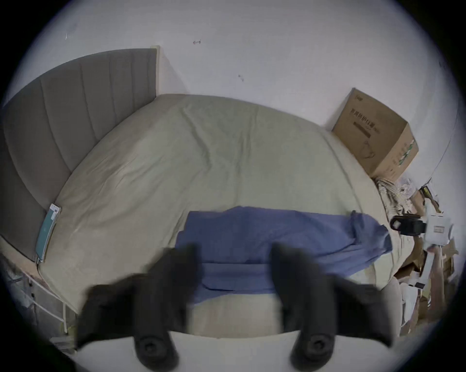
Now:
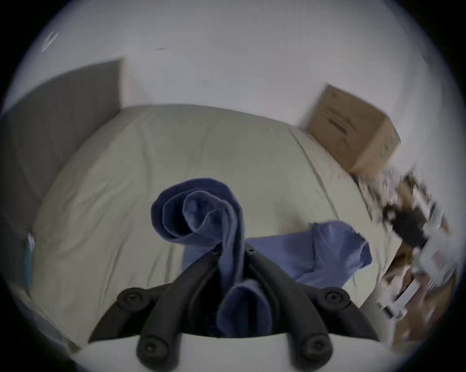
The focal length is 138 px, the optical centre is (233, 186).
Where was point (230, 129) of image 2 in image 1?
[269, 124]
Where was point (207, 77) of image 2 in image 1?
[245, 73]
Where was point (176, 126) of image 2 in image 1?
[219, 115]
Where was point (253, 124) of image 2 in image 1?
[287, 121]
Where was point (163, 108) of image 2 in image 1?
[201, 98]
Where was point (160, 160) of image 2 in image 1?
[213, 142]
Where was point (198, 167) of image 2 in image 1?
[250, 152]
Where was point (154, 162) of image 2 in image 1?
[207, 143]
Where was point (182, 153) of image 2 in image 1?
[232, 139]
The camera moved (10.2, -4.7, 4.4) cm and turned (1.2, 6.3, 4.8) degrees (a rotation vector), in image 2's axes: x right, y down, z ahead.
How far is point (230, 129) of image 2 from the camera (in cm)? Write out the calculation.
Same point in image 1: (269, 124)
Lens distortion: too large to triangulate
Depth by eye ≈ 64.0 cm
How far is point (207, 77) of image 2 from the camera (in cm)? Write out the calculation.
Same point in image 1: (245, 73)
Lens distortion: too large to triangulate
Depth by eye ≈ 68.8 cm
